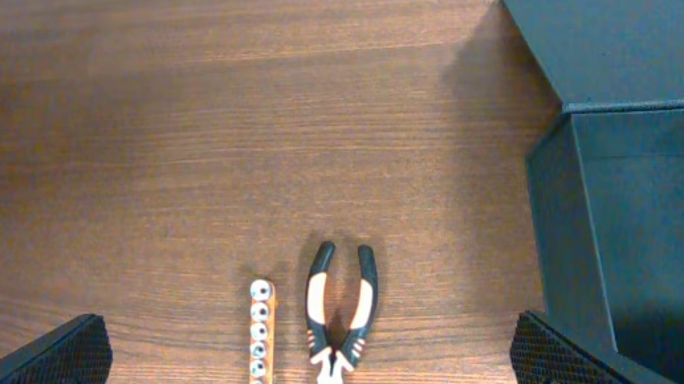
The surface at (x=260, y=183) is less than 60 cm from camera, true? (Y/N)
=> Y
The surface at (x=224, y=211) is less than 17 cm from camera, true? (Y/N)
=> N
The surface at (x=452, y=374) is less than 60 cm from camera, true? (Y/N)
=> Y
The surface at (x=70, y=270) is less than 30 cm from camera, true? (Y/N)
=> N
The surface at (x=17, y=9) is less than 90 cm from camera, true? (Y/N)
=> Y
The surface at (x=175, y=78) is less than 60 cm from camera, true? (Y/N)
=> Y
